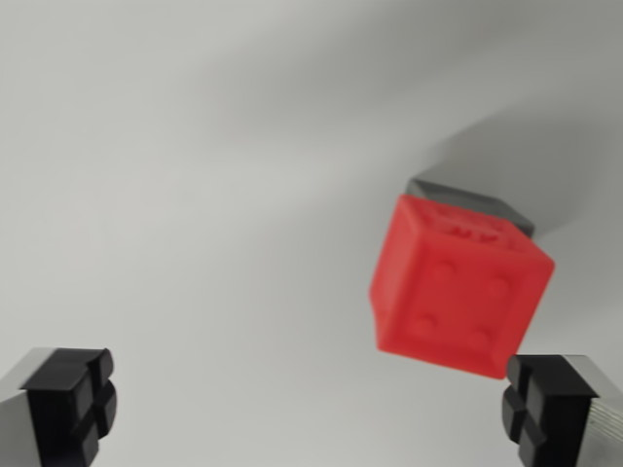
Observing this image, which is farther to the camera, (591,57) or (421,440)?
(421,440)

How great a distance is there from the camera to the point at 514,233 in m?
0.22

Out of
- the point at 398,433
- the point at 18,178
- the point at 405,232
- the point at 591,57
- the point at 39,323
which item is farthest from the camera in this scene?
the point at 398,433

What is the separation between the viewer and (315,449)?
1.143 ft

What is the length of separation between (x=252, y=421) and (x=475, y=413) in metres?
0.15

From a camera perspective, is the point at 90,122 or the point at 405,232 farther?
the point at 90,122

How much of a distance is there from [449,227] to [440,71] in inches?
4.26

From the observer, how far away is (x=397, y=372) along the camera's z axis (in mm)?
327

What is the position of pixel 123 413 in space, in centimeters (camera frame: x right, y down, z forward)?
(-13.5, 12.2, 34.1)

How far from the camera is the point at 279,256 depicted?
11.92 inches

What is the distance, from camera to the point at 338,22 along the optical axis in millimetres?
260

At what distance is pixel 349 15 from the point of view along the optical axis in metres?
0.26

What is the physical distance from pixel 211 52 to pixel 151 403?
232 mm

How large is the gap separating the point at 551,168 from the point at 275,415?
236mm

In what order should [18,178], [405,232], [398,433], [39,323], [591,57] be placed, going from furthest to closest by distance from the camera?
1. [398,433]
2. [39,323]
3. [18,178]
4. [591,57]
5. [405,232]

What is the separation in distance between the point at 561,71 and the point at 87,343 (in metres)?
0.33

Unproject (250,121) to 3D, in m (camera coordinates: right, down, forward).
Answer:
(-0.038, -0.064, 0.277)

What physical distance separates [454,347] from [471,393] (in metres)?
0.15

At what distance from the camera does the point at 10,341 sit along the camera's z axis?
325 mm

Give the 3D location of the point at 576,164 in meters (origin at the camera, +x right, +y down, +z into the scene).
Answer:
(0.146, -0.040, 0.281)

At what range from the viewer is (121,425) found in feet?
1.13

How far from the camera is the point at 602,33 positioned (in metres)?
0.26

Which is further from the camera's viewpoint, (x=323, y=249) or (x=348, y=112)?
(x=323, y=249)
